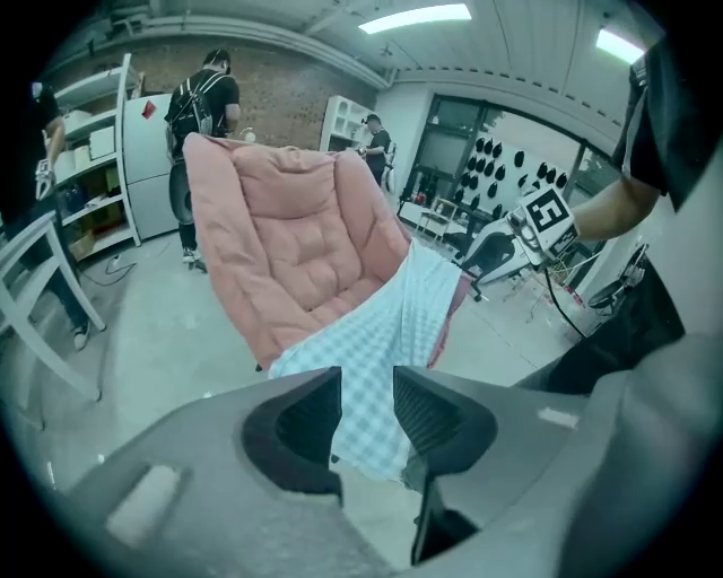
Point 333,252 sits 2.0 feet from the camera.
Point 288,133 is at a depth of 6.9 feet.
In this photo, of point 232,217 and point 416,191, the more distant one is point 416,191.
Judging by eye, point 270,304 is 0.9 feet from the camera.
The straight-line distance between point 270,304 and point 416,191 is 12.2 feet.
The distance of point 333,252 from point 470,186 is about 10.4 feet.
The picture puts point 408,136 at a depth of 8.5 feet.
